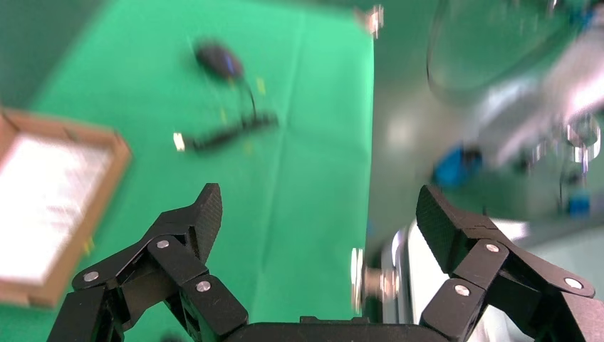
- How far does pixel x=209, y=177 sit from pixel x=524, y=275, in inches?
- 20.0 in
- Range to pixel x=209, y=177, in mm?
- 548 mm
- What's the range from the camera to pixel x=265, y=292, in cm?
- 45.3 cm
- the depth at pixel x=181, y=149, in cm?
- 57.6 cm
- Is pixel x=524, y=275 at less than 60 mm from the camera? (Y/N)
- N
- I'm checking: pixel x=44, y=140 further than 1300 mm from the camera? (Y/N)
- N
